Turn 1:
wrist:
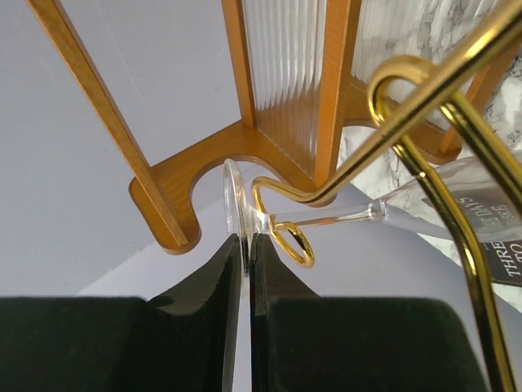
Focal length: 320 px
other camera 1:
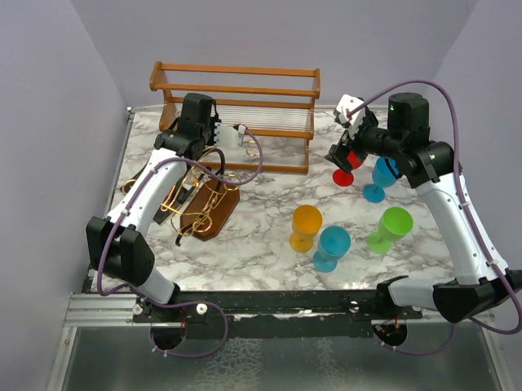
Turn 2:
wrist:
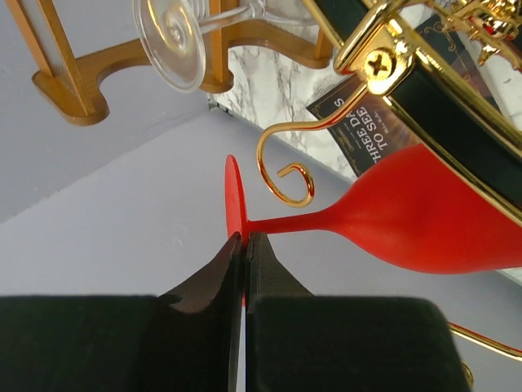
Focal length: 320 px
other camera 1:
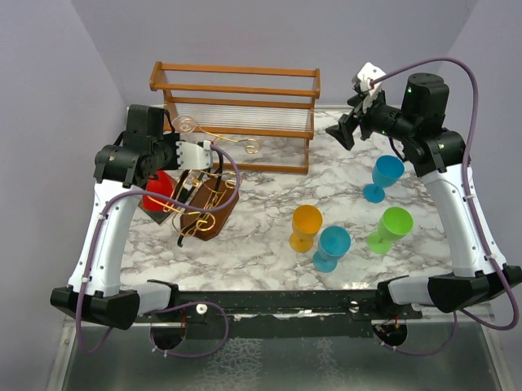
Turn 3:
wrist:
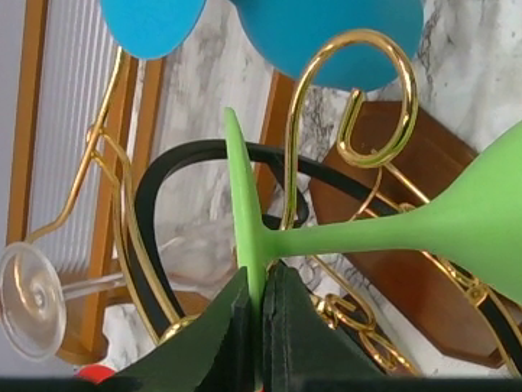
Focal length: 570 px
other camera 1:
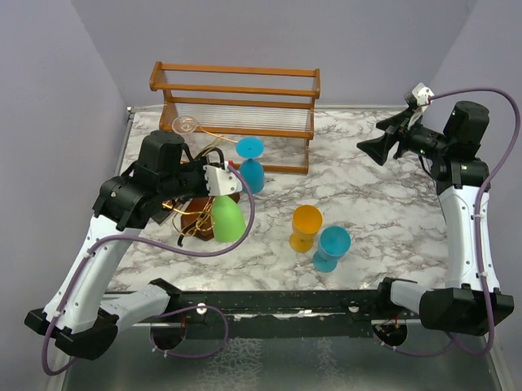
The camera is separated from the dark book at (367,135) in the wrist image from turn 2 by 43.8 centimetres.
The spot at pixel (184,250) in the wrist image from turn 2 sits 48.0 centimetres from the camera.
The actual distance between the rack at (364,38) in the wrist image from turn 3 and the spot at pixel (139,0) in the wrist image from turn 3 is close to 11.5 centimetres.
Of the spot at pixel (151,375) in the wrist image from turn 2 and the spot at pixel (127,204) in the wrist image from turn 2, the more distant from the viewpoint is the spot at pixel (127,204) in the wrist image from turn 2.
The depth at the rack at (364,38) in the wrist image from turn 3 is 17.6 centimetres.
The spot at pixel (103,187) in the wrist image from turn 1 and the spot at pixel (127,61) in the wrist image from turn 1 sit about 18.7 centimetres from each other.
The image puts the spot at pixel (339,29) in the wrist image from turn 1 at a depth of 17.9 centimetres.
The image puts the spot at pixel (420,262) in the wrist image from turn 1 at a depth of 49.0 centimetres.
